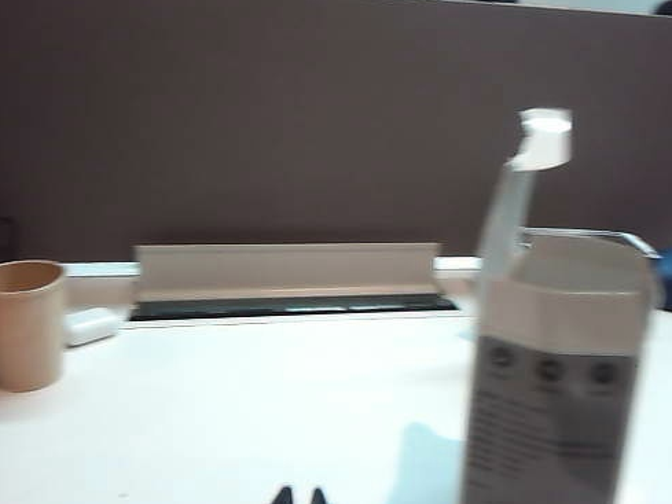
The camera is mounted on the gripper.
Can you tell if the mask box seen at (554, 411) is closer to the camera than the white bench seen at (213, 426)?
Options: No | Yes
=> Yes
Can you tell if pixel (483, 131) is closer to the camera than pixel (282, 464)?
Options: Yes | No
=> No
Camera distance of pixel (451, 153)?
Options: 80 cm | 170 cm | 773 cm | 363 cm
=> 80 cm
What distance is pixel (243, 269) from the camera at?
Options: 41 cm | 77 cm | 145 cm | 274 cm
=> 77 cm
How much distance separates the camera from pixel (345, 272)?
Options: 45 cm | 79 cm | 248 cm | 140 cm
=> 79 cm
